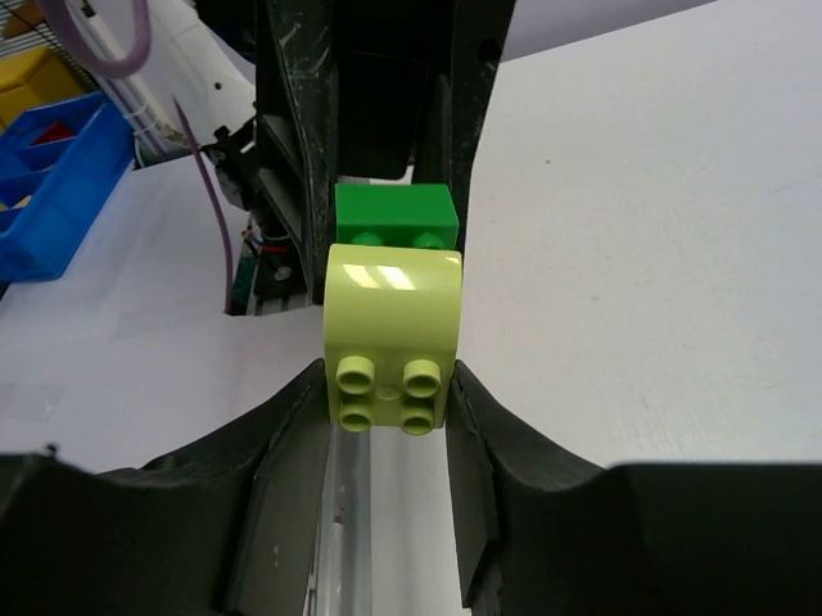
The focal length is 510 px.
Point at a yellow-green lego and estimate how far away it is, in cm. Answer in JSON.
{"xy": [392, 298], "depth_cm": 11.5}
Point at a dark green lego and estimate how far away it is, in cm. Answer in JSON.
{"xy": [378, 214], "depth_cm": 12.8}
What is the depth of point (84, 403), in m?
0.511
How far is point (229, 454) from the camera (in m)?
0.078
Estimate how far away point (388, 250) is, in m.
0.120
